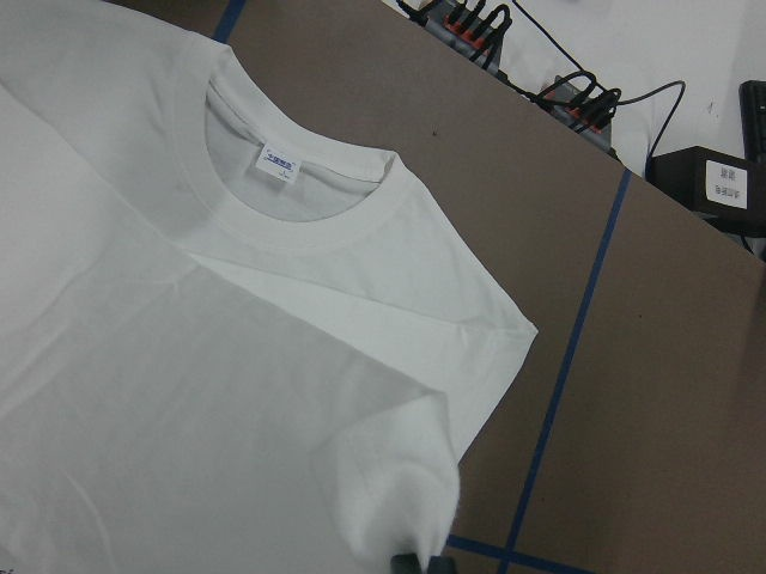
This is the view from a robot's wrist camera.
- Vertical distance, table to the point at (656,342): 0 millimeters
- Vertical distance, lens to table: 417 millimeters
